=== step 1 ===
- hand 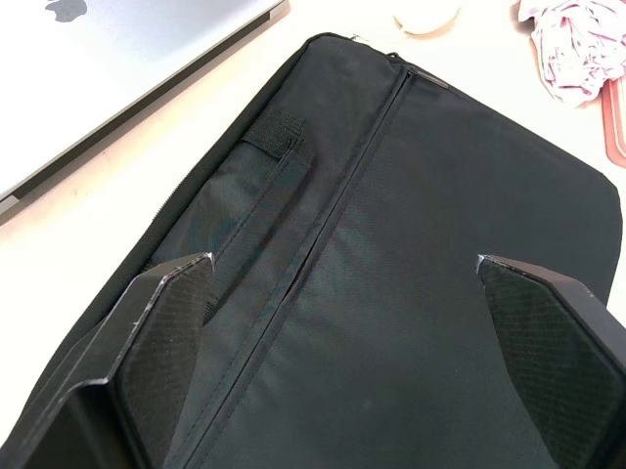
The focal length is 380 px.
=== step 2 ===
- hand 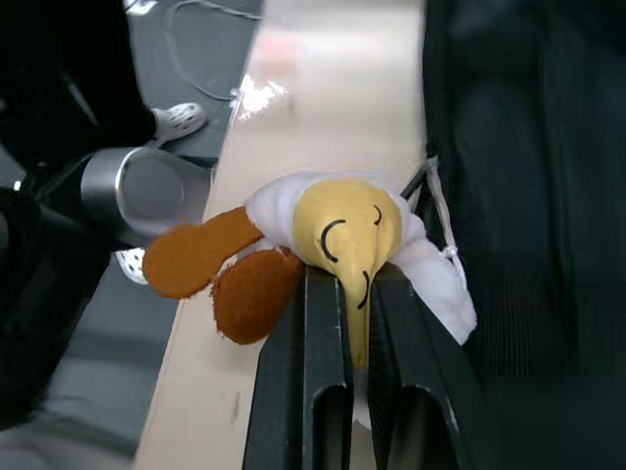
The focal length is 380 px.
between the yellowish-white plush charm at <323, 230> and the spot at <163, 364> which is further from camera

The spot at <163, 364>.

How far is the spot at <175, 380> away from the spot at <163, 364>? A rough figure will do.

About 10 millimetres.

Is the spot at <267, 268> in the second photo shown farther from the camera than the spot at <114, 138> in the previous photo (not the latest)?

No.

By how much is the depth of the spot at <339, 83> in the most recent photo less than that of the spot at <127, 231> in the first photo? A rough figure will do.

45 millimetres.

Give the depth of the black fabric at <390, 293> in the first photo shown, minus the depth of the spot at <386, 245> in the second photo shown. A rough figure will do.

161 millimetres.

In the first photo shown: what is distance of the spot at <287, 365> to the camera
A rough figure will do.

About 221 millimetres.

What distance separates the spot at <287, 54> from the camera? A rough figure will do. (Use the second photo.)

About 235 millimetres.

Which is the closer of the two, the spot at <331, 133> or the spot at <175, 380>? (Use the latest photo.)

The spot at <175, 380>.

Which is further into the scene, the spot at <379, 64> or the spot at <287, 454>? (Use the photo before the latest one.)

The spot at <379, 64>.

